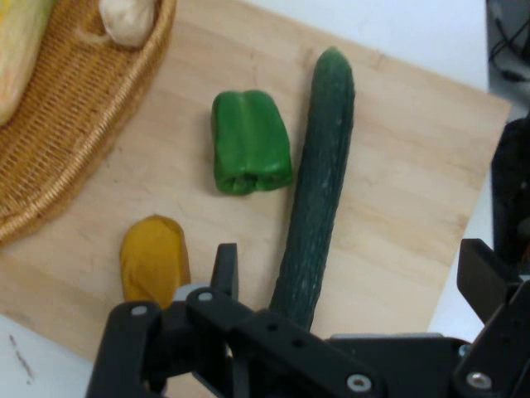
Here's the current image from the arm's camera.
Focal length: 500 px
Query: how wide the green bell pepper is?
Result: 58mm
